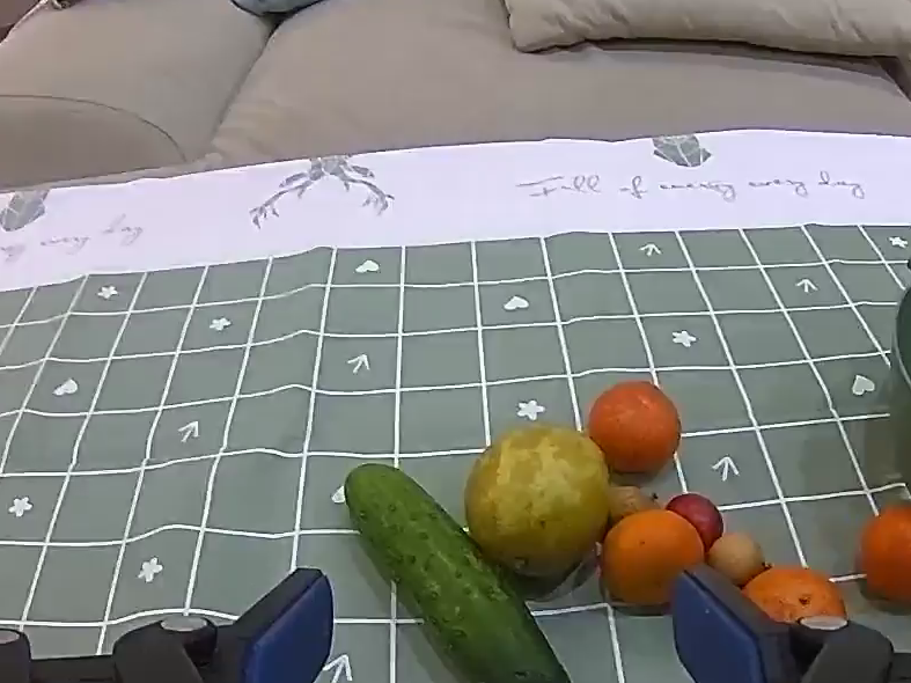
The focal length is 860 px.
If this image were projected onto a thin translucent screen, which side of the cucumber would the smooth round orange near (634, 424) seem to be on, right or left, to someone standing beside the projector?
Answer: Right
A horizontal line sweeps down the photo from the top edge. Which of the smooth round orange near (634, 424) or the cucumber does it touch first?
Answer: The smooth round orange
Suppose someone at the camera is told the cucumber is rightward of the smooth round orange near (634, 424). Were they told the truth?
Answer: No
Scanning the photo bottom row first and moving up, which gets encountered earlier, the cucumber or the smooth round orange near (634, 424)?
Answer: The cucumber
